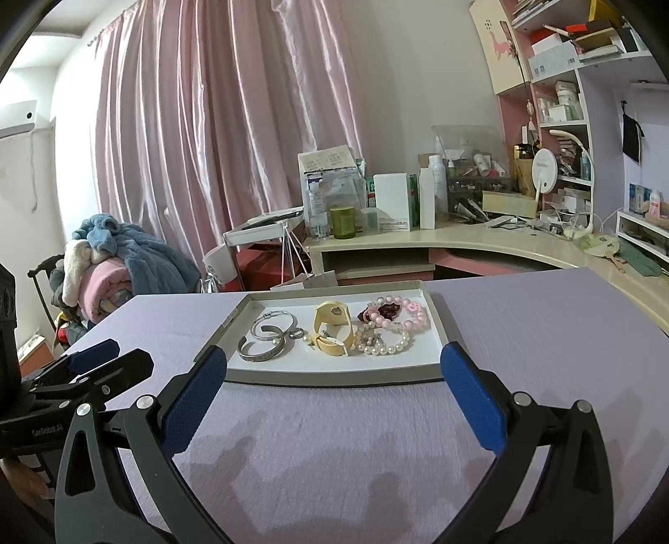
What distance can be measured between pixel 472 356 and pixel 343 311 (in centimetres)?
17.5

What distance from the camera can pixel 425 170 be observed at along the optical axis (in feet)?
2.382

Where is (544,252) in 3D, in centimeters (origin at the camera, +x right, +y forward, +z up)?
(53.8, 49.6, 5.0)

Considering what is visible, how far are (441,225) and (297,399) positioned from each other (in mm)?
766

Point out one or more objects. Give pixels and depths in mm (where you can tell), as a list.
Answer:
- small ring (296, 334)
- shallow cardboard tray (435, 318): 310 mm
- cluttered desk (481, 239): 651 mm
- yellow watch (330, 331)
- white pearl bracelet (385, 341)
- pink bead bracelet (404, 314)

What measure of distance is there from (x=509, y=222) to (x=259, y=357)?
0.866 meters

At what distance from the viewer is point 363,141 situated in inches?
36.47

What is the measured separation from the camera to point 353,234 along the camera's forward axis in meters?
0.802

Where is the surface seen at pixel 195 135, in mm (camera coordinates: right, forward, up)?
(-623, 924, 615)

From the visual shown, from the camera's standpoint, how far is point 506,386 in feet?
0.650

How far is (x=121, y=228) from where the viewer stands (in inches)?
35.74

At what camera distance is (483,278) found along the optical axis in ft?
1.343

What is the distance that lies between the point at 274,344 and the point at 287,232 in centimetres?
45.1

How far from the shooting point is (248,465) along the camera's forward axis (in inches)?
6.58

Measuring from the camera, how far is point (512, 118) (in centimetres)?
83.7

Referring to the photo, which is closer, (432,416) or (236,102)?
(432,416)

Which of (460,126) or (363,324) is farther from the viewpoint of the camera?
(460,126)

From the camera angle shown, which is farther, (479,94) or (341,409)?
(479,94)
